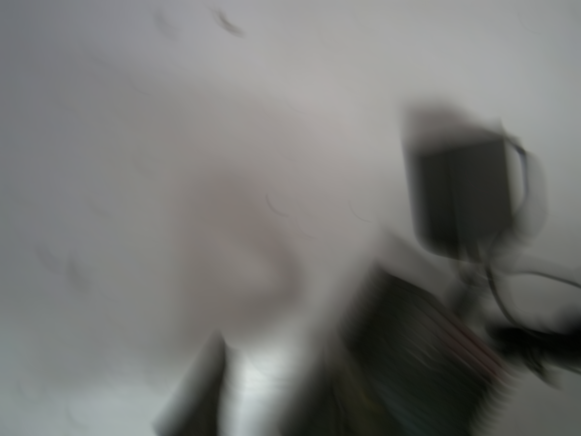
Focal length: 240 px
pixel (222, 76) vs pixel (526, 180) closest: pixel (222, 76)
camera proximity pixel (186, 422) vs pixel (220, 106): pixel (186, 422)
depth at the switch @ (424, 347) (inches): 4.2
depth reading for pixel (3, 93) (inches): 3.1
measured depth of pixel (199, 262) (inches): 4.0
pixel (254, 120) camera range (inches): 4.1
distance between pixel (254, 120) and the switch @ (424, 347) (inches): 4.5
